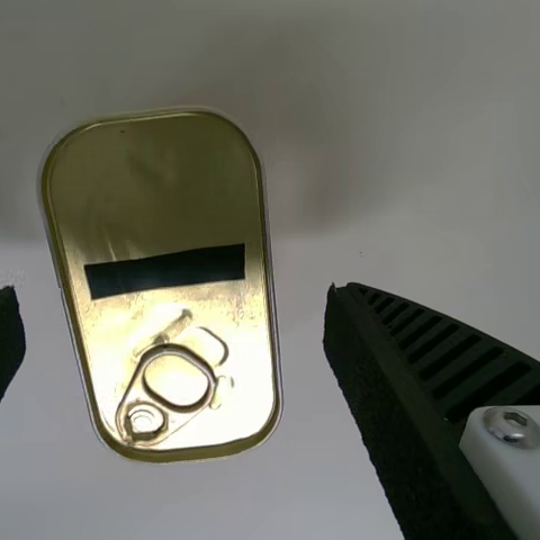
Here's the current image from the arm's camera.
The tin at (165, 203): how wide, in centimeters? 5.8cm
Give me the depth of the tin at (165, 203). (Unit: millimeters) 114mm
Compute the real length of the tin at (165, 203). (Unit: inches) 3.9in
